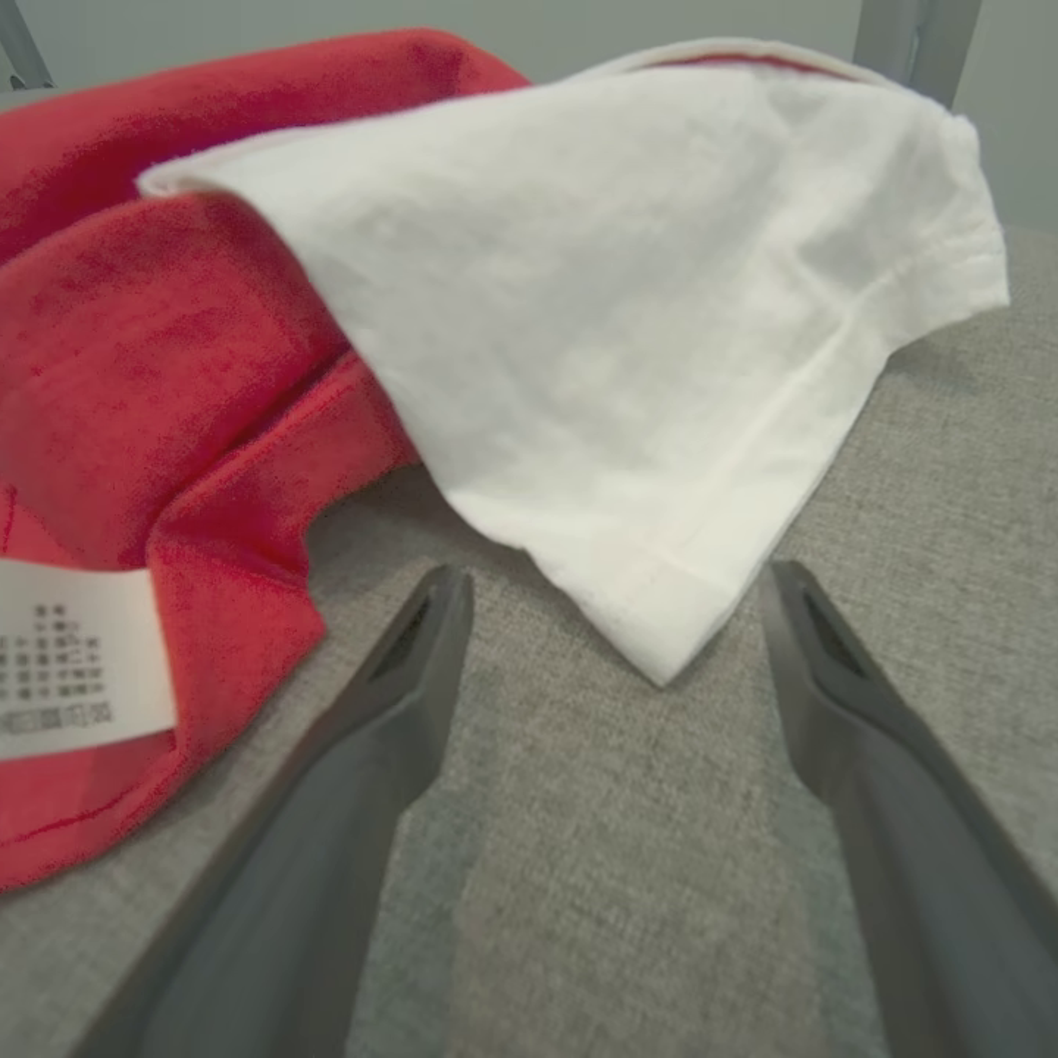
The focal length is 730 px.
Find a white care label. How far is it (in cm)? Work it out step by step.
Location: (40, 663)
Opposite edges: (40, 565), (50, 754)
Apparent size = √((50 - 40)² + (754 - 565)²) = 189 px
True size ≈ 2.6 cm
Distance from the camera = focal length · true size / apparent size = 730 · 2.6 / 189 = 10.0 cm
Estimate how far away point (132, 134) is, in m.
0.138
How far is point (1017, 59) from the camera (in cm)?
45.6
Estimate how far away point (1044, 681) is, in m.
0.117
